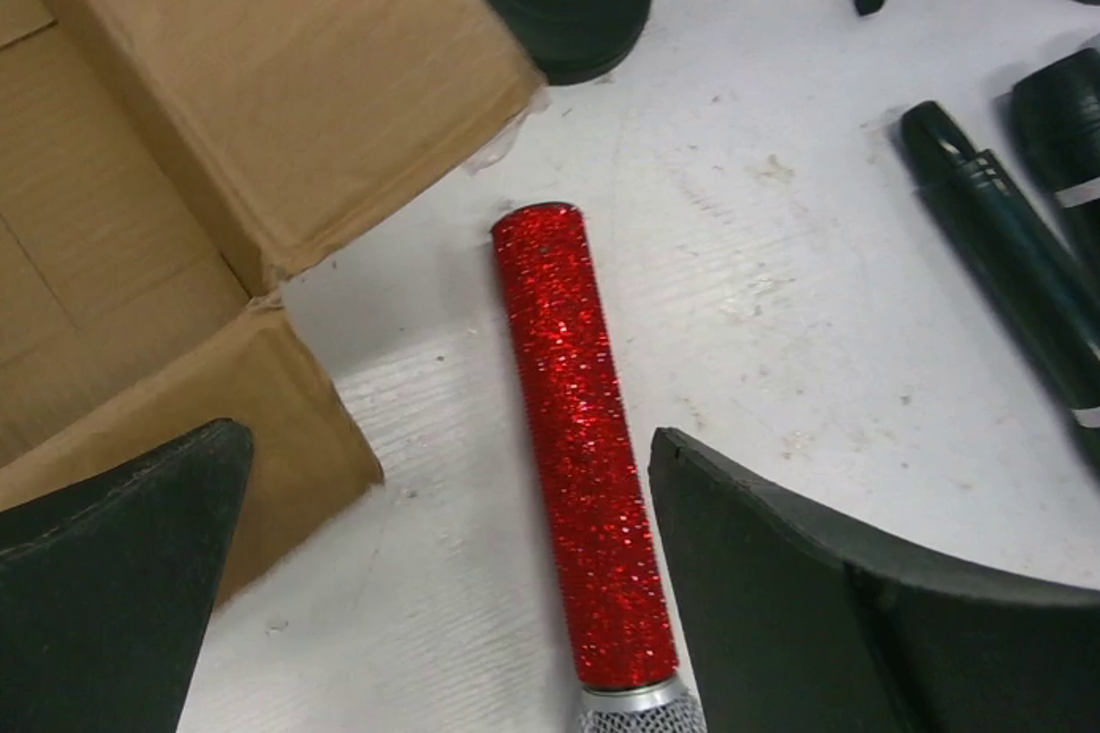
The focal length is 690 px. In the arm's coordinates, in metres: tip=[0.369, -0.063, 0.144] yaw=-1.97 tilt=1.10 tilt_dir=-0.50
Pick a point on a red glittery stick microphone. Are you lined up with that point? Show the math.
Red glittery stick microphone: at (638, 700)
Spot straight below the gripper: (396, 469)
Gap right in the image ≈ 0.084 m
Gap up in the image ≈ -0.082 m
Image right, in the arm's axes = (cos(yaw), sin(yaw)) = (cos(-1.97), sin(-1.97)) = (-0.389, -0.921)
Image up, in the arm's axes = (-sin(yaw), cos(yaw)) = (0.921, -0.389)
Move = gap right × image right + gap up × image up = 0.084 × (-0.389, -0.921) + (-0.082) × (0.921, -0.389) = (-0.108, -0.045) m
Goal = tip + move = (0.369, -0.063) + (-0.108, -0.045) = (0.261, -0.108) m
Length of the move = √((-0.108)² + (-0.045)²) = 0.117 m
Lined up (within 0.02 m)? 0.117 ≥ 0.02, so no
